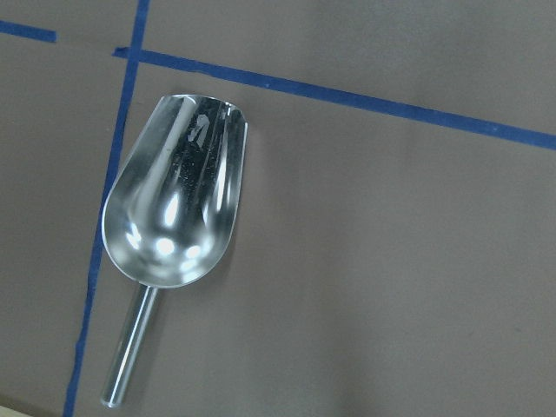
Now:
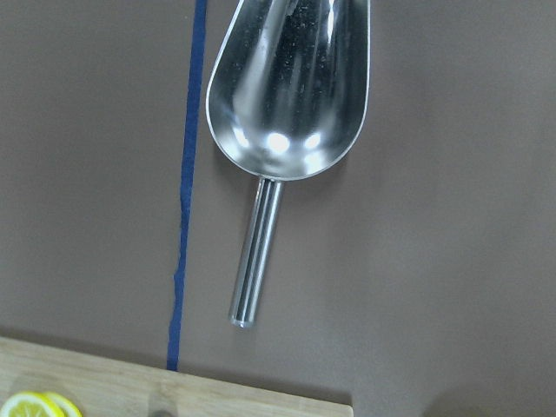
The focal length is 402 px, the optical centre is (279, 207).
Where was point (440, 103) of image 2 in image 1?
[308, 229]
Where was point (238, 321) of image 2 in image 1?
[106, 402]
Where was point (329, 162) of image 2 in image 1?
[203, 273]
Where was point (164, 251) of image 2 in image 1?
[69, 321]
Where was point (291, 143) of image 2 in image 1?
[175, 248]
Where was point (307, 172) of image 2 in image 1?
[182, 280]
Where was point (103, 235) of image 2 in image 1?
[19, 300]
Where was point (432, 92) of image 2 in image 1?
[302, 219]
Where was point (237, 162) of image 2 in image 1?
[121, 266]
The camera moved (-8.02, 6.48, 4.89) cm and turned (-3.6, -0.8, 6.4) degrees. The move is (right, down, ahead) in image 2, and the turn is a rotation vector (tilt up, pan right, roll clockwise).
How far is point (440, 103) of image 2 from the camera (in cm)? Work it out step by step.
In image 1: (308, 229)
Lens distortion: small
Without the rotation = (308, 229) rotated by (3.6, 0.8, -6.4) degrees = (314, 200)
Parallax in x = 314 − 440 = -126 px
Pixels from centre = 314 − 279 = 35 px
Depth = (focal length × move right − pixels from centre × move ahead) / parallax = (402 × (-8.02) − 35 × 4.89) / (-126) = (-3224.04 − 171.15) / (-126) = -3395.19 / (-126) = 26.9 cm
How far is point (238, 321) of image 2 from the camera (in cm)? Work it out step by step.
In image 1: (106, 402)
Lens distortion: small
Without the rotation = (106, 402) rotated by (3.6, 0.8, -6.4) degrees = (138, 388)
Parallax in x = 138 − 238 = -100 px
Pixels from centre = 138 − 279 = -141 px
Depth = (focal length × move right − pixels from centre × move ahead) / parallax = (402 × (-8.02) − (-141) × 4.89) / (-100) = (-3224.04 − (-689.49)) / (-100) = -2534.55 / (-100) = 25.3 cm
